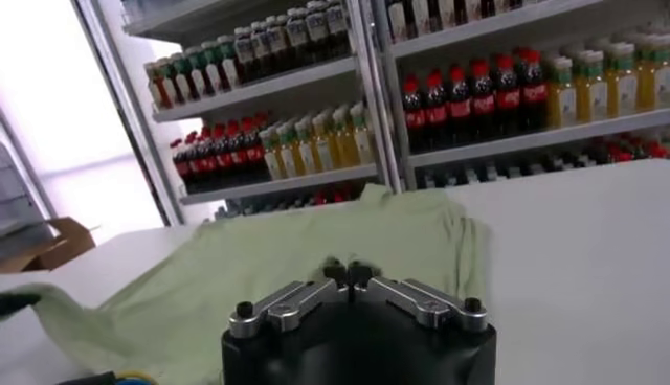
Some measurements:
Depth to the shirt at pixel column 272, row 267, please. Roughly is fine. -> From the lens, the shirt at pixel column 272, row 267 is about 0.5 m away.
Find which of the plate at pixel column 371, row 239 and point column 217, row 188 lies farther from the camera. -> I can't spot any plate.
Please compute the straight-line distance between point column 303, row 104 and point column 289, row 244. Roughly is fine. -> The distance separating point column 303, row 104 and point column 289, row 244 is roughly 1.1 m.
